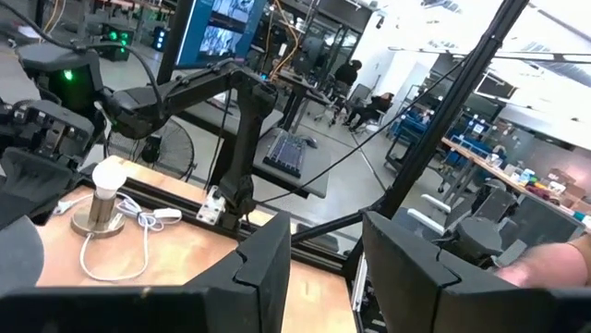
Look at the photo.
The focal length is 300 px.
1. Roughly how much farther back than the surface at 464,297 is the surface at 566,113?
450.8cm
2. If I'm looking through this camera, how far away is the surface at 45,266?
50.8cm
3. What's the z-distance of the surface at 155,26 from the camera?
520.4cm
